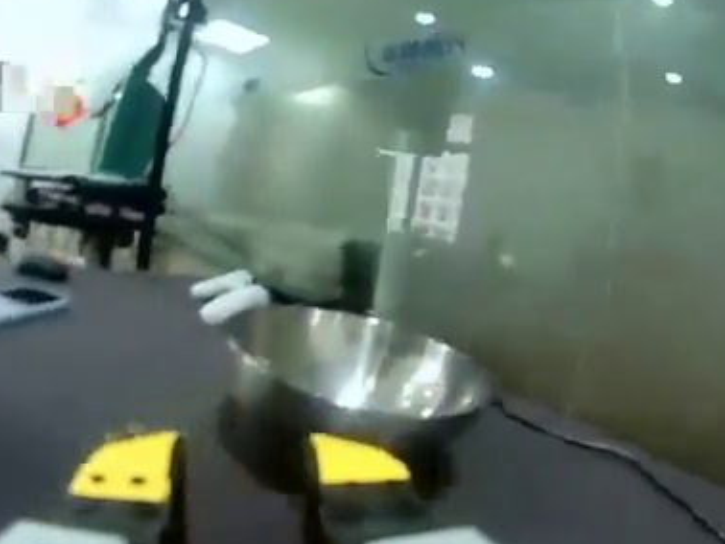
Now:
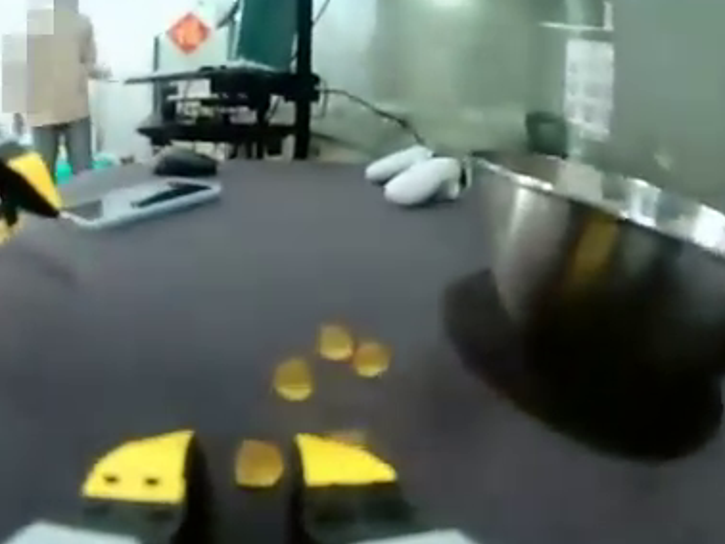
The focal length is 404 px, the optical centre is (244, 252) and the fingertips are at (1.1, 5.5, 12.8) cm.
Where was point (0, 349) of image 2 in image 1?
out of view
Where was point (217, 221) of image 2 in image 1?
[67, 330]
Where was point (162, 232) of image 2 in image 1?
[24, 338]
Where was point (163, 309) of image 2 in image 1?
[31, 404]
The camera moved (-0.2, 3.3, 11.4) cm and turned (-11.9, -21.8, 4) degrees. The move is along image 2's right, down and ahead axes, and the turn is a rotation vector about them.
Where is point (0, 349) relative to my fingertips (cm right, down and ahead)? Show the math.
Match in image 1: out of view, so can't triangulate
Depth by eye: about 16.4 cm
Right of the camera: about -11.7 cm
Down from the camera: about 4.7 cm
Offset = (right, down, depth) - fingertips = (-11.7, 4.7, 16.4) - (1.1, 5.5, 12.8) = (-12.8, -0.8, 3.6) cm
Between the fingers? no
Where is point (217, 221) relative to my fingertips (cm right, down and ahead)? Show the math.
Match in image 1: (67, 330)
Lens distortion: too large to triangulate
Depth by eye: about 35.1 cm
Right of the camera = (x - centre x) * depth / focal length = (217 - 244) * 35.1 / 404 = -2.3 cm
Down from the camera = (y - centre y) * depth / focal length = (221 - 252) * 35.1 / 404 = -2.7 cm
Offset = (right, down, depth) - fingertips = (-2.3, -2.7, 35.1) - (1.1, 5.5, 12.8) = (-3.4, -8.2, 22.3) cm
Between the fingers? no
